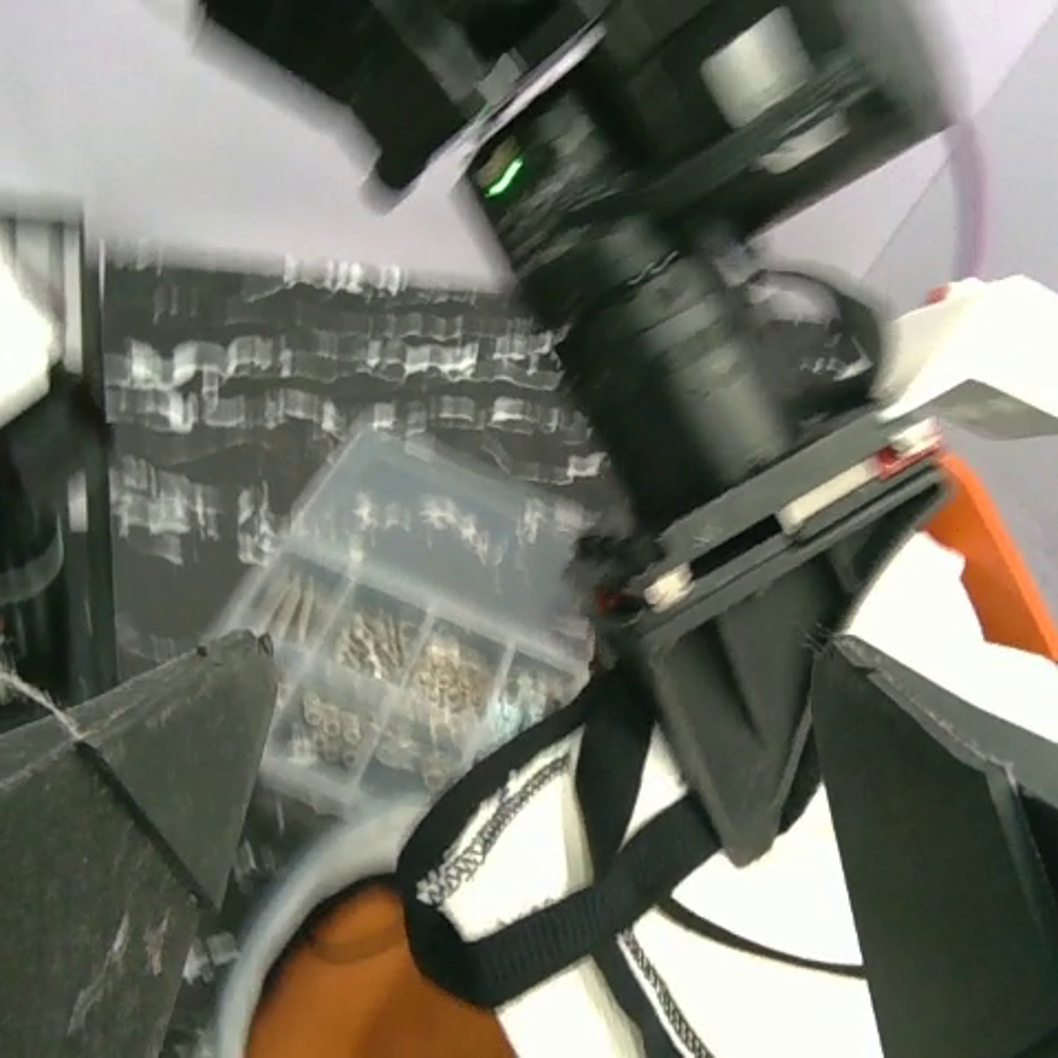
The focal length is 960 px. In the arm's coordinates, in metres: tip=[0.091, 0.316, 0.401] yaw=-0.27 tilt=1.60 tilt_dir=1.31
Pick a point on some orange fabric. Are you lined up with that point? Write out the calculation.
Orange fabric: at (349, 1003)
Going straight down, the gripper lands at: (401, 899)
Gap right in the picture ≈ 0.017 m (measured in the arm's xy plane; from this camera angle, the point appears left of the landing spot)
Gap up in the picture ≈ 0.036 m (measured in the arm's xy plane; from this camera angle, the point appears below the landing spot)
Picture right, in the arm's axes = (cos(yaw), sin(yaw)) = (cos(-0.27), sin(-0.27)) = (0.964, -0.267)
Picture up, in the arm's axes = (-sin(yaw), cos(yaw)) = (0.267, 0.964)
Move = gap right × picture right + gap up × picture up = 0.017 × (0.964, -0.267) + 0.036 × (0.267, 0.964) = (0.026, 0.030) m
New position = tip + move = (0.091, 0.316) + (0.026, 0.030) = (0.117, 0.346) m
Length of the move = √(0.026² + 0.030²) = 0.040 m
Lined up (within 0.02 m)? 0.040 ≥ 0.02, so no
